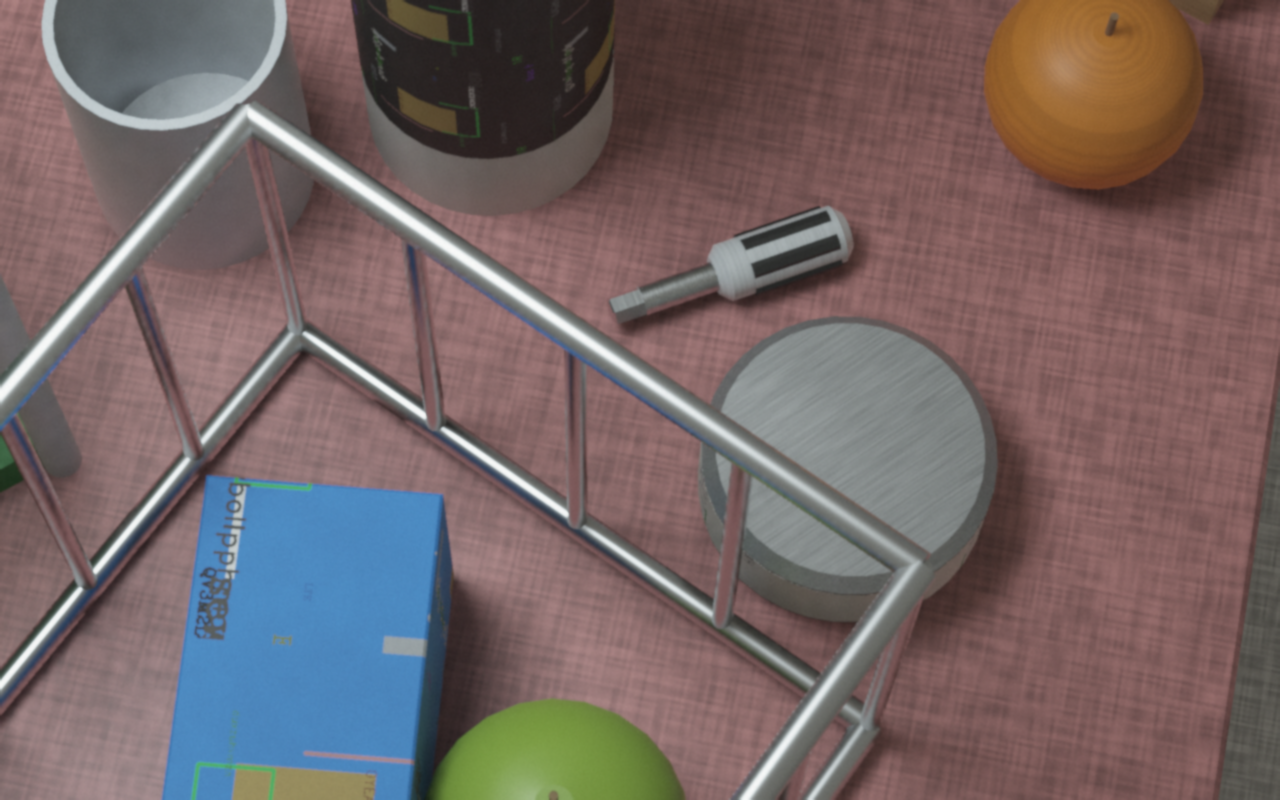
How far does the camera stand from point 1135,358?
3.002 feet

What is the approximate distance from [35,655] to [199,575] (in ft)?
0.268

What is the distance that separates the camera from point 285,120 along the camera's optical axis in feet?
2.527

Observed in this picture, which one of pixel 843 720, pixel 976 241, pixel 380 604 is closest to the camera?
pixel 380 604

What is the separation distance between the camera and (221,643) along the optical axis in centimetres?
80.4

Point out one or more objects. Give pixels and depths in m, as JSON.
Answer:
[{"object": "can", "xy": [862, 442], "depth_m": 0.866}]

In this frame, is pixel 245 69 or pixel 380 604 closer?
pixel 380 604

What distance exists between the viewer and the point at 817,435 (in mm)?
867

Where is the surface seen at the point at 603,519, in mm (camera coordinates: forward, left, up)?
(894, 11, -35)

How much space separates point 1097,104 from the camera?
88.5 cm

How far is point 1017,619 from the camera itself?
0.885 m

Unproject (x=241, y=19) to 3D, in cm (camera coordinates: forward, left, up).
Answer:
(90.0, 11.8, 11.3)

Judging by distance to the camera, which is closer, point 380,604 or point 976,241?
point 380,604

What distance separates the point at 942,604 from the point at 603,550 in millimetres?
100

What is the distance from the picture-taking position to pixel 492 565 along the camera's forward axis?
88.8cm

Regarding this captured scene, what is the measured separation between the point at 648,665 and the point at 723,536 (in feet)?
0.292

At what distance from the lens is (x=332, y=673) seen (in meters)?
0.802

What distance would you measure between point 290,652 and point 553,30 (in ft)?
0.602
